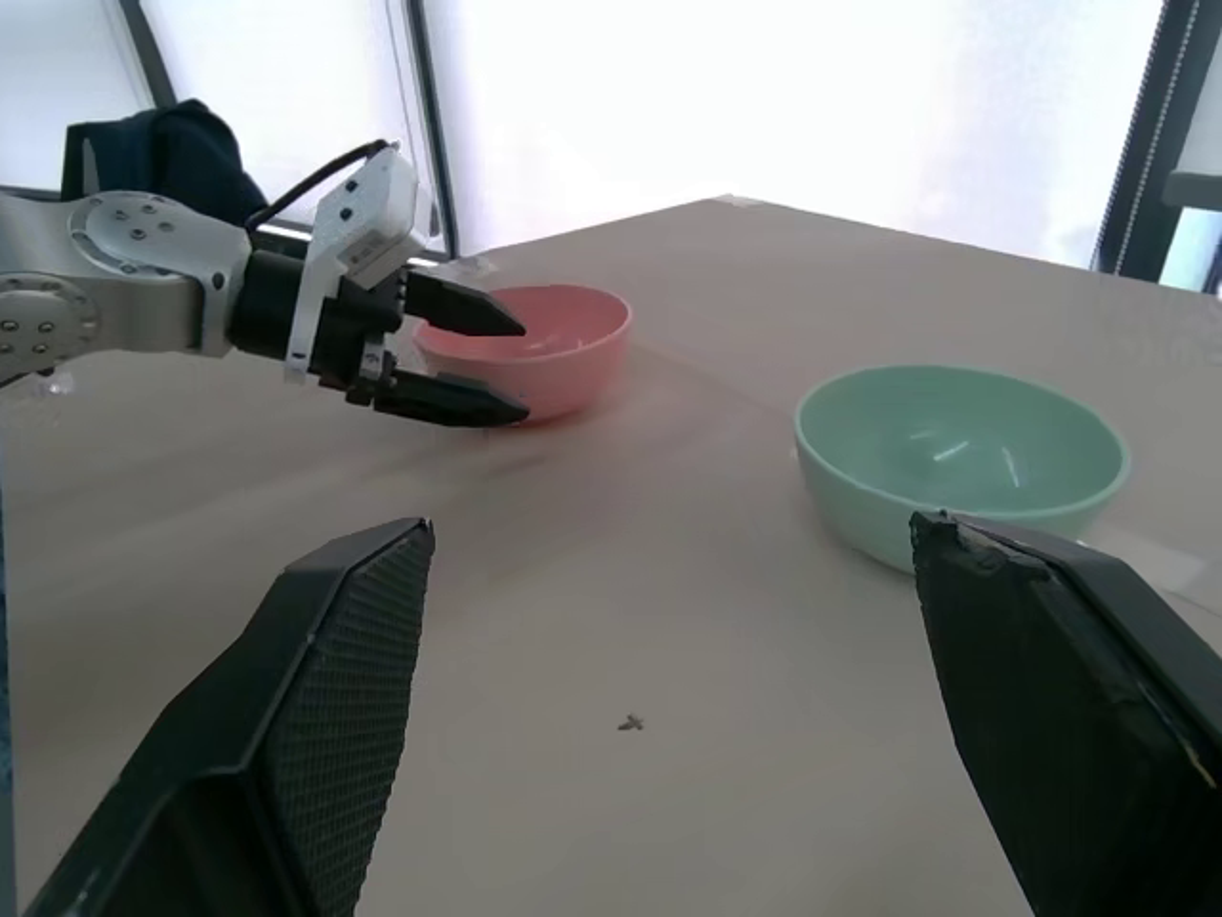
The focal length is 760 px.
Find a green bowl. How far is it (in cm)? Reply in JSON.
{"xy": [955, 459], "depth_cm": 36.1}
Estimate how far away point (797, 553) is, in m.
0.330
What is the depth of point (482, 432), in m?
0.431
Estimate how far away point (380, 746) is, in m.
0.081
